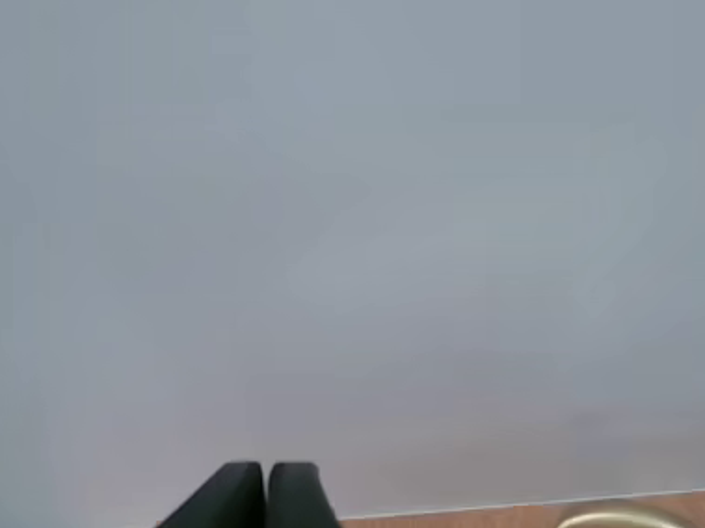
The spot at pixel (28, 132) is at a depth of 16.7 cm.
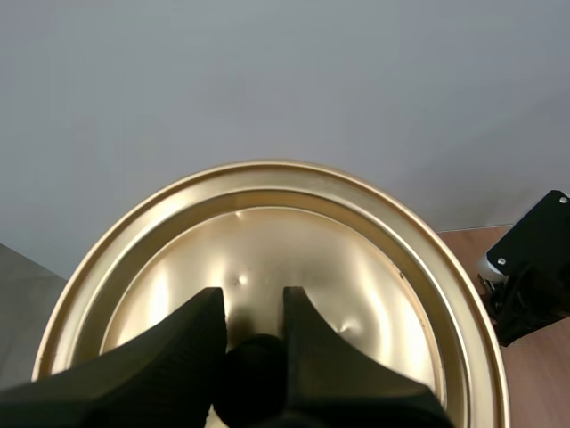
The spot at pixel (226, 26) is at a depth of 25.1 cm.
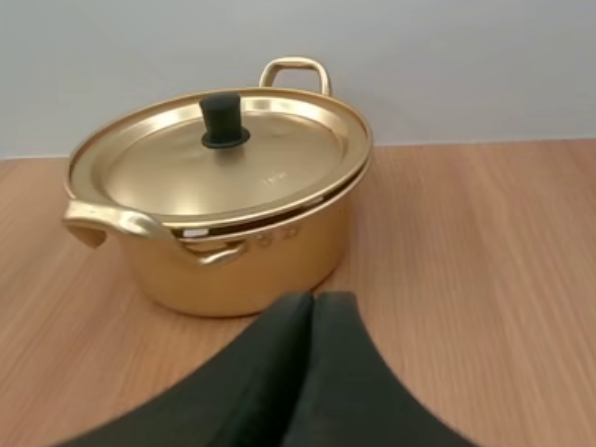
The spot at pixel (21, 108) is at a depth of 51.5 cm.
